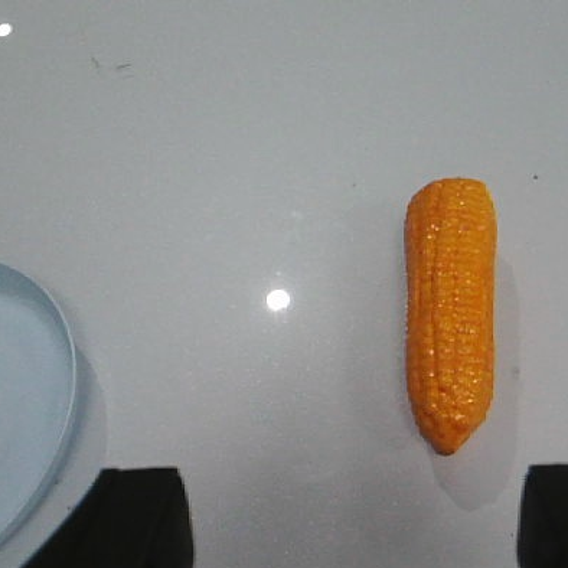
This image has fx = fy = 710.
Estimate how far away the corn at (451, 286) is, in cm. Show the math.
Physical size ≈ 13.0 cm
Edge pixels: (451, 179), (451, 453)
Size in the image = 453 - 179 = 274 px
Distance = focal length * physical size / size in the image = 710 * 13.0 / 274 = 33.7 cm
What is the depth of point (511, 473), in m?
0.315
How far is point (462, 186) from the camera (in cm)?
33.8
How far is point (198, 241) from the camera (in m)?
0.396
